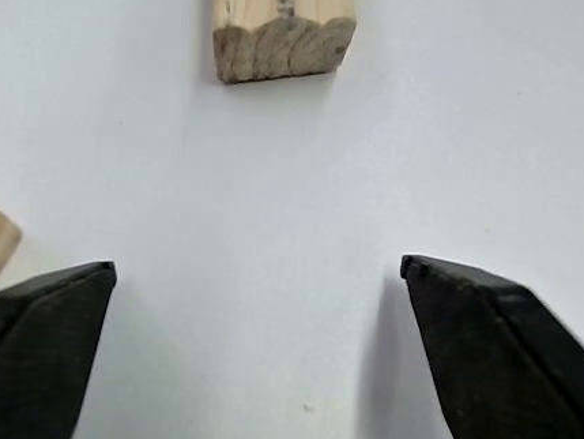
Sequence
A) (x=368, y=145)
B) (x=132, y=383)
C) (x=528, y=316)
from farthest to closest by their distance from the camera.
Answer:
(x=368, y=145)
(x=132, y=383)
(x=528, y=316)

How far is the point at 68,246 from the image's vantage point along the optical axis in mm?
100

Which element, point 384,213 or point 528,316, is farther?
point 384,213

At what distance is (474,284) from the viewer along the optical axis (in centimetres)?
7.4

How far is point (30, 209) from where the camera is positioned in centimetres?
10.3

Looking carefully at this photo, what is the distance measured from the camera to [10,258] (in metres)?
0.098

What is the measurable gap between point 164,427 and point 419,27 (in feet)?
0.444

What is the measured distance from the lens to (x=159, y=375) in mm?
90

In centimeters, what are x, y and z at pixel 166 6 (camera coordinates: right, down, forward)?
(-4.1, -6.9, 13.4)

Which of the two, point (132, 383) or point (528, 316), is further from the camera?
point (132, 383)

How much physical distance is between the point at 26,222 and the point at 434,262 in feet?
0.326

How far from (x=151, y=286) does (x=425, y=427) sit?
6.9cm

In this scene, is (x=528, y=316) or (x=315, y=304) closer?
(x=528, y=316)

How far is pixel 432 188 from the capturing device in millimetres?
114

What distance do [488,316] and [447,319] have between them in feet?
0.044

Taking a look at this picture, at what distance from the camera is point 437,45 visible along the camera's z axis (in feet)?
0.441

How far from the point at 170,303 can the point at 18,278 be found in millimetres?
37

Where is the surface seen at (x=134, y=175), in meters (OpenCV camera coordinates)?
(-0.043, -0.012, 0.109)

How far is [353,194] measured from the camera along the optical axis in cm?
11.2

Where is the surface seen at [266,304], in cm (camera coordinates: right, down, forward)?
(-0.6, 2.1, 9.8)

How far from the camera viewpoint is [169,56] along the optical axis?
4.95 inches

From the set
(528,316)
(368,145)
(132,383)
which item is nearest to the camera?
(528,316)

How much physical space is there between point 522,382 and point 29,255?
10.6 centimetres
